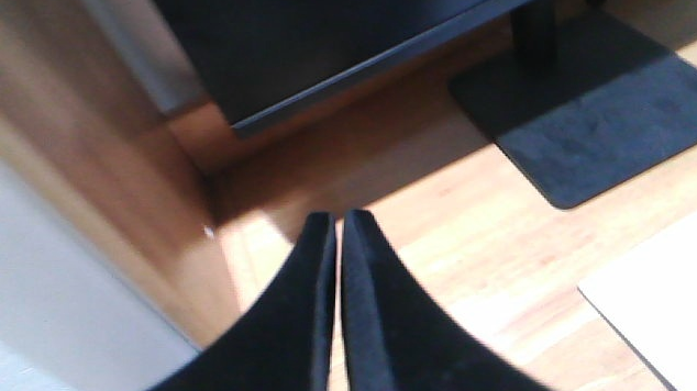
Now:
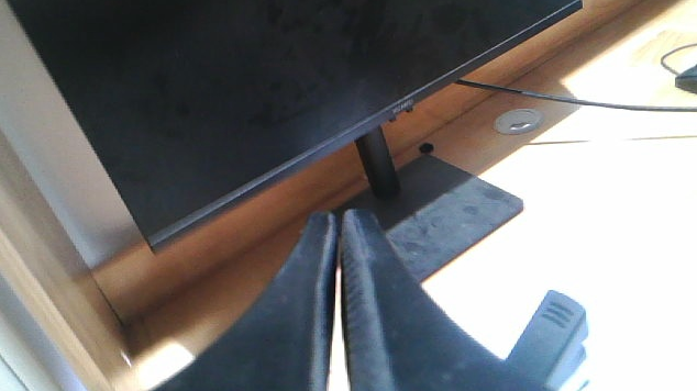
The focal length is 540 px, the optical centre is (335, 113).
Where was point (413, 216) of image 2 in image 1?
[577, 102]
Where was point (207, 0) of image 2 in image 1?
out of view
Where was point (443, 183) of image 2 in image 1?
[623, 58]
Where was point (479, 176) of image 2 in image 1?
[680, 53]
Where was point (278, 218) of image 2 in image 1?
[388, 76]
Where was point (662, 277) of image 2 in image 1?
out of view
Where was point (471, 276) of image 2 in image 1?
[662, 205]
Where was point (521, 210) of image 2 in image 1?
out of view
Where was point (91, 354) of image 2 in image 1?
[157, 266]
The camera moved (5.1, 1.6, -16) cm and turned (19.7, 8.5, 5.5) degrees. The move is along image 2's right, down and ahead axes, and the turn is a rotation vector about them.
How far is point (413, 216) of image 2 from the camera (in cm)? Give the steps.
In image 1: (577, 102)
Lens distortion: small
With the camera's turn undone = (577, 102) rotated by (-19.7, -8.5, -5.5) degrees = (501, 270)
Disparity in x = 501 − 413 = 88 px
Pixels from centre = 501 − 335 = 166 px
Depth = (focal length × move right − pixels from centre × move ahead) / disparity = (540 × 5.1 − 166 × (-16)) / 88 = (2754 − (-2656)) / 88 = 5410 / 88 = 61.5 cm
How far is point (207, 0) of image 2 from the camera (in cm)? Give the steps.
In image 1: out of view, so can't triangulate
Estimated depth ≈ 43.2 cm
